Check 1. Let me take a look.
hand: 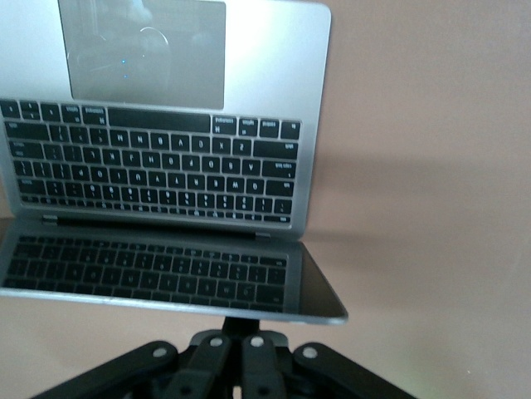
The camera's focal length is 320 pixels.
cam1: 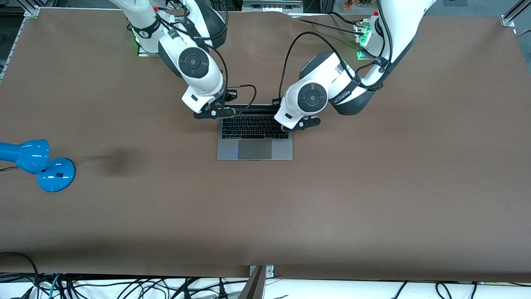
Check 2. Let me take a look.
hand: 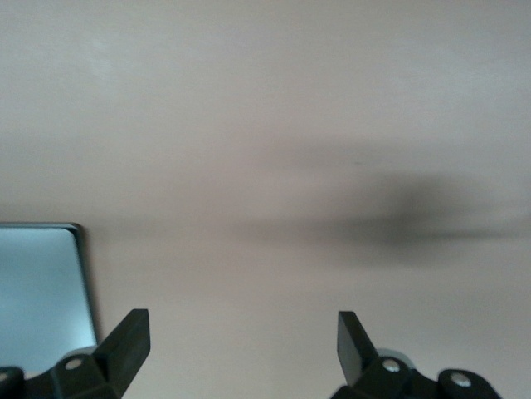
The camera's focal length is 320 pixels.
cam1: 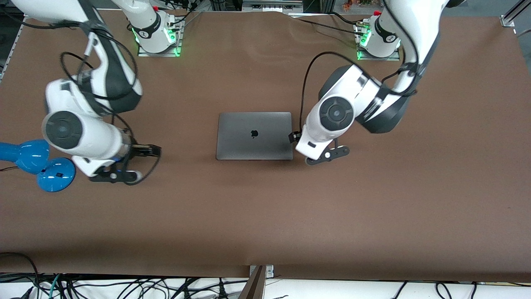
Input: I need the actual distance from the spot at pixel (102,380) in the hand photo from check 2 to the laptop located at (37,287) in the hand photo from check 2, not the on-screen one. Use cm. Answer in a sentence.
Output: The distance is about 37.7cm.
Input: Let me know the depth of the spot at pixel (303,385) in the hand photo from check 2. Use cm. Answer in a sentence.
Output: The depth is 47.0cm.
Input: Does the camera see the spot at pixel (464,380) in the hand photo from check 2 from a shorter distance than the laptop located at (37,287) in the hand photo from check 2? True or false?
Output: True.
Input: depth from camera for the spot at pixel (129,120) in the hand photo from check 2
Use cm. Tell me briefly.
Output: Approximately 35.0cm.
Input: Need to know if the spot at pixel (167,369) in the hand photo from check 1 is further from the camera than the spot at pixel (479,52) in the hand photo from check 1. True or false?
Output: False.
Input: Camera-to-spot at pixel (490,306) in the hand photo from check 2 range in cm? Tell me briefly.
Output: Close to 44.5cm.
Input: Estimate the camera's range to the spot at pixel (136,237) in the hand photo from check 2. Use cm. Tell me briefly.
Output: Around 38.9cm.
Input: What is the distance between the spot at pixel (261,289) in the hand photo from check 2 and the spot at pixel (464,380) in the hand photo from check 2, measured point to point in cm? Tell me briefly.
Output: roughly 33.9cm
